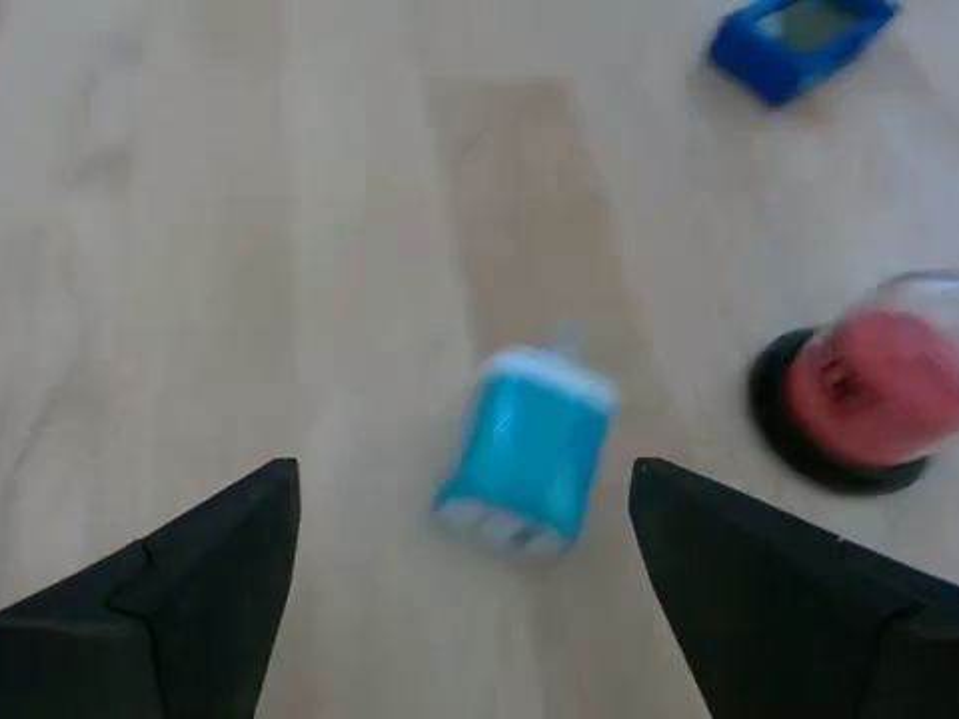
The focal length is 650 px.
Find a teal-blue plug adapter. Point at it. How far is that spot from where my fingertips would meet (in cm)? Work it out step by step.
Where the fingertips would meet: pixel (462, 479), depth ~ 11.0 cm
Teal-blue plug adapter: pixel (528, 454), depth ~ 12.3 cm
Forward = object depth - fingertip depth = 12.3 - 11.0 = 1.3 cm
Right of the fingertips ~ 1.4 cm
Down from the fingertips ~ -0.2 cm
Distance = sqrt(forward**2 + right**2 + down**2) = sqrt(1.3**2 + 1.4**2 + (-0.2)**2) = 1.9 cm
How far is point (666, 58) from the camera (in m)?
0.227
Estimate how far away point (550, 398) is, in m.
0.127
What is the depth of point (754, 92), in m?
0.222
